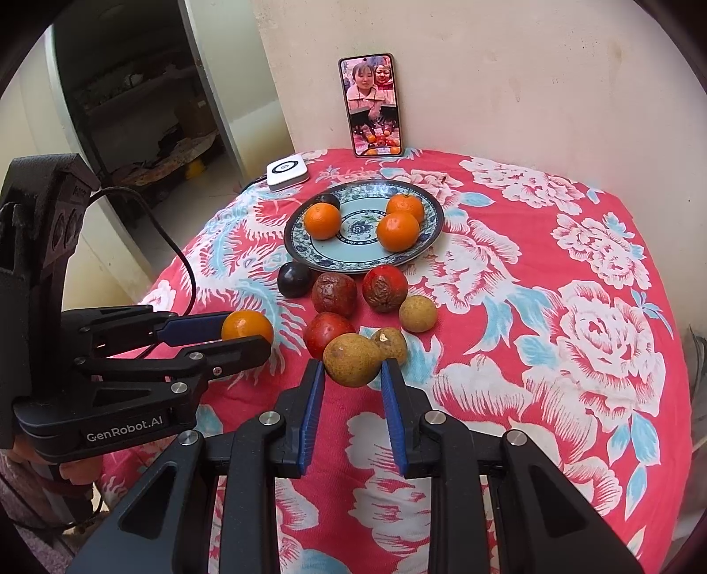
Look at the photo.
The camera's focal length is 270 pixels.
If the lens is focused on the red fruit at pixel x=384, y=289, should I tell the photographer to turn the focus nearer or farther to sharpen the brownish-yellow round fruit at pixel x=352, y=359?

Nearer

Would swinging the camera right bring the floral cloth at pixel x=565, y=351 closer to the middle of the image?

Yes

